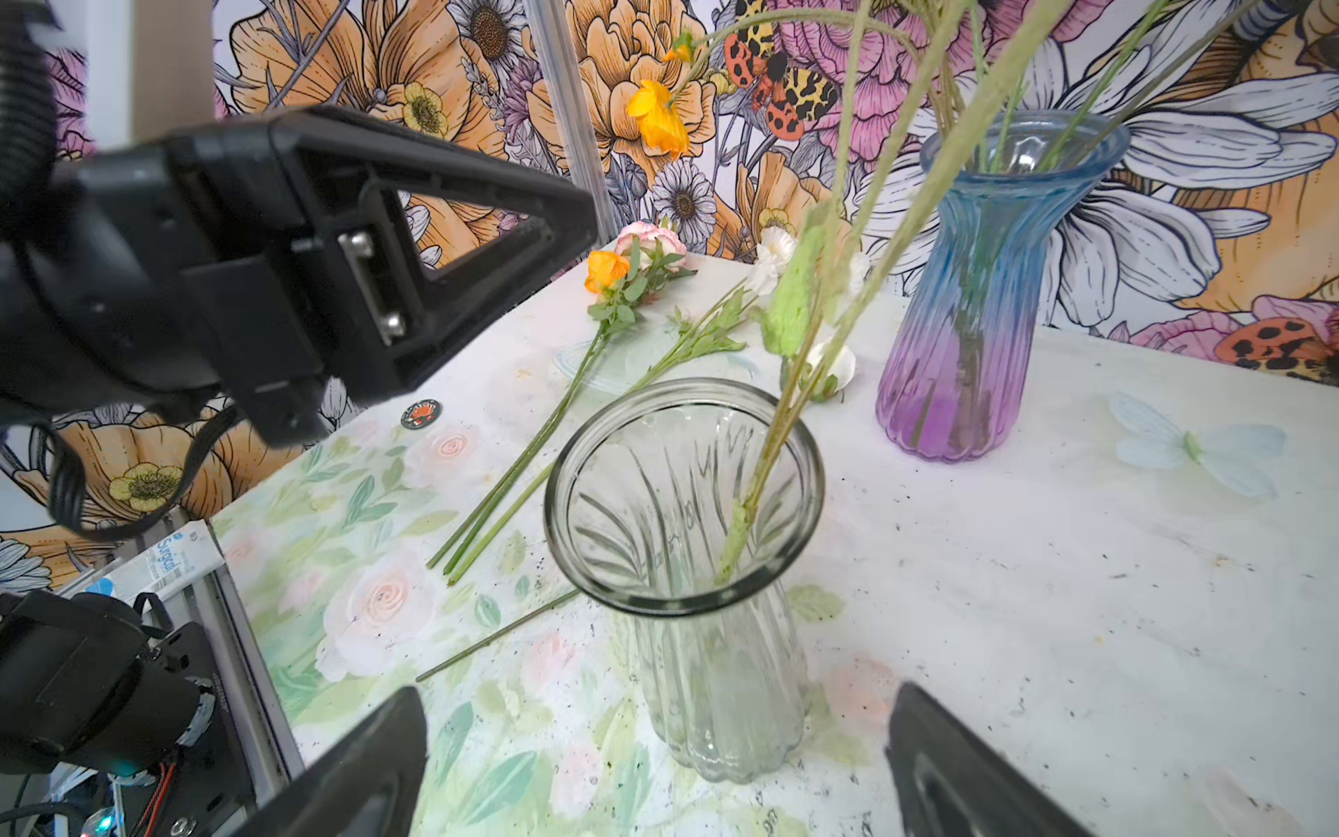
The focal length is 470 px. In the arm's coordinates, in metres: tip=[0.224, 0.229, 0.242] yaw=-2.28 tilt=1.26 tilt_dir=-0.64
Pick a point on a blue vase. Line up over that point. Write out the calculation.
Blue vase: pixel (985, 290)
Going straight down, the gripper lands: below the image
Offset right in the image ≈ 0.208 m
Offset up in the image ≈ 0.254 m
Image right, in the arm's axes = (cos(yaw), sin(yaw)) = (cos(-2.28), sin(-2.28)) = (-0.651, -0.759)
Image up, in the arm's axes = (-sin(yaw), cos(yaw)) = (0.759, -0.651)
Move = offset right × image right + offset up × image up = 0.208 × (-0.651, -0.759) + 0.254 × (0.759, -0.651) = (0.057, -0.323) m
New position = tip + move = (0.224, 0.229) + (0.057, -0.323) = (0.281, -0.094) m
Length of the move = √(0.057² + (-0.323)²) = 0.328 m
Lined up before the move (within 0.02 m)? 0.328 ≥ 0.02, so no
